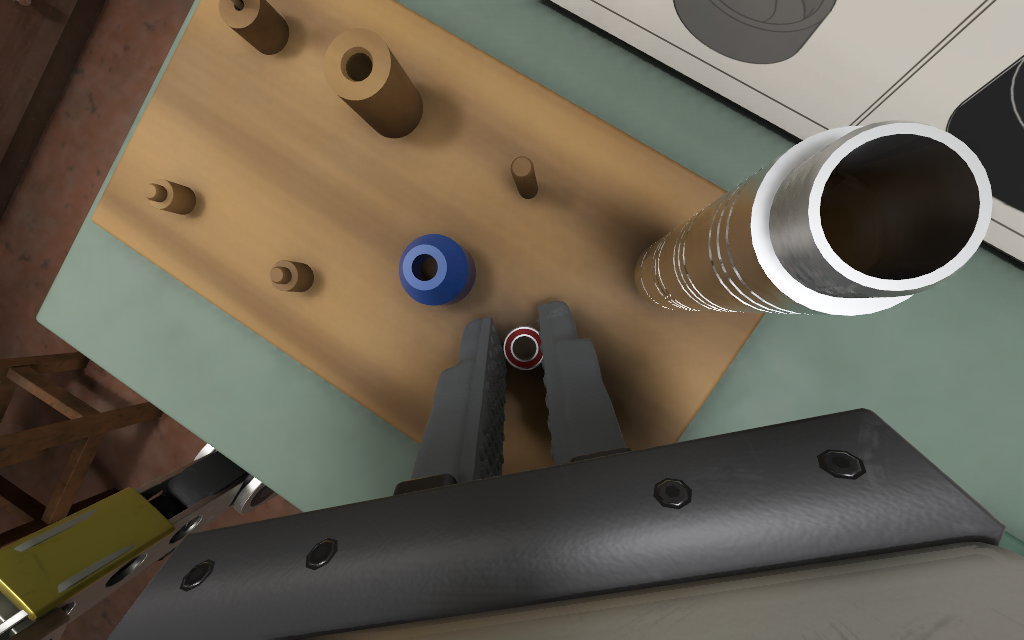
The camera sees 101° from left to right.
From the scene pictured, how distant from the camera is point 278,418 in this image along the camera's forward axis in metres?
0.18

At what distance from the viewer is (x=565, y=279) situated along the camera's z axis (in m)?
0.15

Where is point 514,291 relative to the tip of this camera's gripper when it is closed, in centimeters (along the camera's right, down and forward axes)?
(-0.2, -1.6, 0.5)

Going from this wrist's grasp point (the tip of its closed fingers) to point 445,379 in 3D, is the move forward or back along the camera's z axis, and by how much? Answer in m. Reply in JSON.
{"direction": "back", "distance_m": 0.034}

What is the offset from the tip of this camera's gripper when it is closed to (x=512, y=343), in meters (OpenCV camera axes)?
(-0.003, 0.003, 0.000)

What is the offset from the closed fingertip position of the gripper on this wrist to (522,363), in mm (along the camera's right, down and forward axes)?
(0, 11, -1)

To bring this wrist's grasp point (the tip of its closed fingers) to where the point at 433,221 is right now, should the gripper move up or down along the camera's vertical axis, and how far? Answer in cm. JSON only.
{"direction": "up", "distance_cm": 4.2}

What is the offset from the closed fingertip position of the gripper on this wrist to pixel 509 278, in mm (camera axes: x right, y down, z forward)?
(-4, -21, 5)

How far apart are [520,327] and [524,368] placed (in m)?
0.01

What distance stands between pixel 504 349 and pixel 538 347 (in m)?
0.01

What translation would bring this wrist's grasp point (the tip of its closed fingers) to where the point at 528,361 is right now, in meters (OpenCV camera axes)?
(0.003, 0.010, -0.001)

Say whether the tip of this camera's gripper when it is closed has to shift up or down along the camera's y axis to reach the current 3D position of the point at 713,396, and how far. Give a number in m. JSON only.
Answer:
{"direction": "down", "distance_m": 0.024}

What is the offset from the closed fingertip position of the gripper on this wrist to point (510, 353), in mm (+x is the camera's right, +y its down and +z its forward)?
(-4, 7, 0)

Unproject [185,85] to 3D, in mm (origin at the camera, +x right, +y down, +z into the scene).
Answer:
(-132, -95, 171)

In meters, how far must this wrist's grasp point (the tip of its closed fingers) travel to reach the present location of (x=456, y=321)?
0.03

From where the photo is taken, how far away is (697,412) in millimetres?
160

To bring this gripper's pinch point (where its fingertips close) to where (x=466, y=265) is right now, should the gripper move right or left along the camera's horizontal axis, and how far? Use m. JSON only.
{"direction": "left", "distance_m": 0.019}

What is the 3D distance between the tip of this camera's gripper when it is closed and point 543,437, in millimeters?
40

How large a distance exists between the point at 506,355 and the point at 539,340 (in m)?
0.01

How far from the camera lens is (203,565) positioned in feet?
0.21
